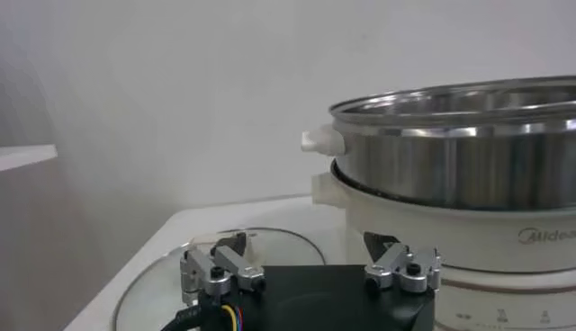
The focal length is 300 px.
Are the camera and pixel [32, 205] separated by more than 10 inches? Yes
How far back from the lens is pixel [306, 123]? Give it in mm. Approx. 647 millimetres
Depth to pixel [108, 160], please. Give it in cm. Approx. 69.5 centimetres
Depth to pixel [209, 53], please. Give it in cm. Approx. 61.5 centimetres
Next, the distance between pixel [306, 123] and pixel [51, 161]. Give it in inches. Approx. 24.3 inches
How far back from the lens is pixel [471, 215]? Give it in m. Approx. 0.216 metres
